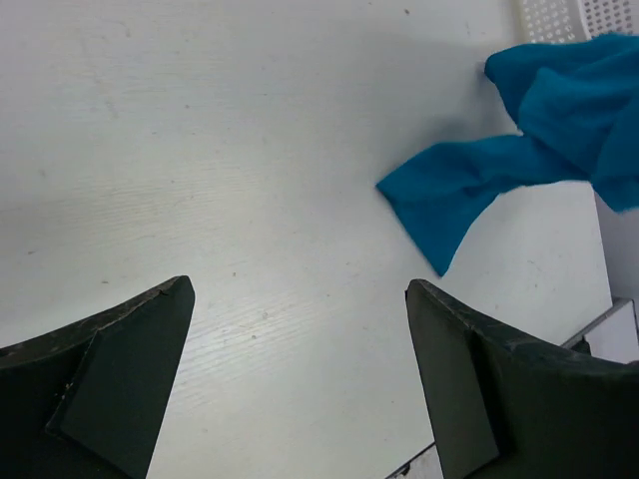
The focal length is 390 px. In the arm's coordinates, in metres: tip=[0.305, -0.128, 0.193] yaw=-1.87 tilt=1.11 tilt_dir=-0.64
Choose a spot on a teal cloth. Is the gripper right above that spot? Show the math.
Teal cloth: at (569, 95)
Going straight down, the gripper lands at: (178, 287)
Error right in the picture: about 0.289 m
Error up in the picture: about 0.167 m
Picture right, in the arm's axes = (cos(yaw), sin(yaw)) = (cos(-1.87), sin(-1.87)) = (-0.295, -0.956)
Picture up, in the arm's axes = (-sin(yaw), cos(yaw)) = (0.956, -0.295)
Move = error right * picture right + error up * picture up = 0.289 * (-0.295, -0.956) + 0.167 * (0.956, -0.295) = (0.074, -0.326) m
Target = tip + move = (0.305, -0.128) + (0.074, -0.326) = (0.379, -0.454) m
Distance to move = sqrt(0.074^2 + (-0.326)^2) = 0.334 m
Lined up (within 0.02 m)? 0.334 >= 0.02, so no
